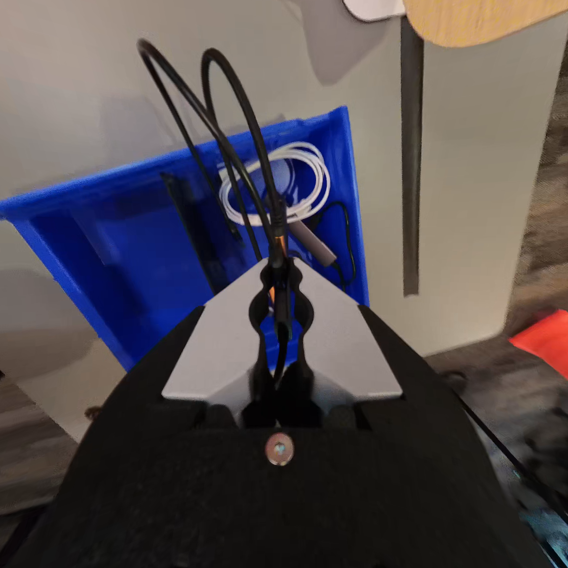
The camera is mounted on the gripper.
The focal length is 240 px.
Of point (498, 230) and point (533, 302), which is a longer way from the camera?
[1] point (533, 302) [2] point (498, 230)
1

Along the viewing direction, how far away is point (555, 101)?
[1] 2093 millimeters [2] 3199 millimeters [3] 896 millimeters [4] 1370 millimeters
3

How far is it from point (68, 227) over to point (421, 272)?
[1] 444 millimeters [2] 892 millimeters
1

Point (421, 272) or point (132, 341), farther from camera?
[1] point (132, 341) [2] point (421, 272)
2

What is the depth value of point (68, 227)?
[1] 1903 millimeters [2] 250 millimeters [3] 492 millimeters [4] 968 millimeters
2

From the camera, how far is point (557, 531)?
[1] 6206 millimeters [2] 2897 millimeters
2

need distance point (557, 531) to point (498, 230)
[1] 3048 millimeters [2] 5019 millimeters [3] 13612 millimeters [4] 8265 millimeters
2

